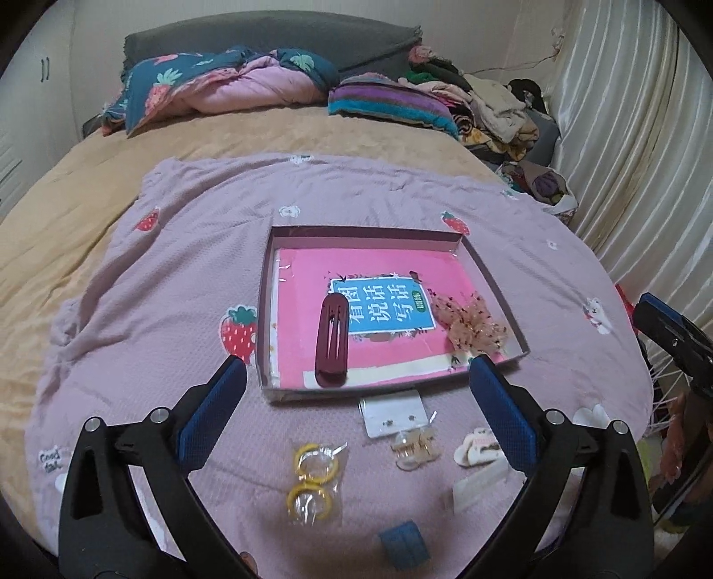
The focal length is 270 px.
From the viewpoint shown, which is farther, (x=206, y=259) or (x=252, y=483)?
(x=206, y=259)

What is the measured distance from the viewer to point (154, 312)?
0.262 metres

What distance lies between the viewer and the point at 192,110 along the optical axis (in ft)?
2.772

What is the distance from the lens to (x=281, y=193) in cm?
46.4

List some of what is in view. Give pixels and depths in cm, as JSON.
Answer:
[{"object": "lilac strawberry blanket", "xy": [156, 285], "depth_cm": 28.2}, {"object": "dark red hair clip", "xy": [332, 341], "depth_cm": 28.3}, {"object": "shallow open box", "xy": [485, 272], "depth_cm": 37.2}, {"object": "pink book", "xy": [303, 290], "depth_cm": 33.6}, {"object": "sheer peach bow", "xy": [472, 325], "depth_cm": 31.2}, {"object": "cream hair clip", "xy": [477, 448], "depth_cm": 20.7}]

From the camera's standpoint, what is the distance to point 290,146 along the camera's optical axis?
66.4 cm

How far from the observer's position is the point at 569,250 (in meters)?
0.534

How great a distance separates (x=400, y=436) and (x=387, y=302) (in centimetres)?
16.6

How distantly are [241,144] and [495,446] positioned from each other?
844mm

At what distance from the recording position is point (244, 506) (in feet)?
0.528

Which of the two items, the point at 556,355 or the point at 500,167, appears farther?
the point at 500,167

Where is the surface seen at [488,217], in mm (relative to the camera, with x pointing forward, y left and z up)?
(553, -298, 151)

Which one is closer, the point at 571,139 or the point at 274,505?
the point at 274,505

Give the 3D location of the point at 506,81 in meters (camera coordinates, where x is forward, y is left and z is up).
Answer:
(1.492, -1.196, 1.617)

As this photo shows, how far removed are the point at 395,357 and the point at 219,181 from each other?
45.1cm

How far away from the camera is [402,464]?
21.1 centimetres

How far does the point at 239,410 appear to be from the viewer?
22.1 centimetres

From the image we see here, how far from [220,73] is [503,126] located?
1.595m
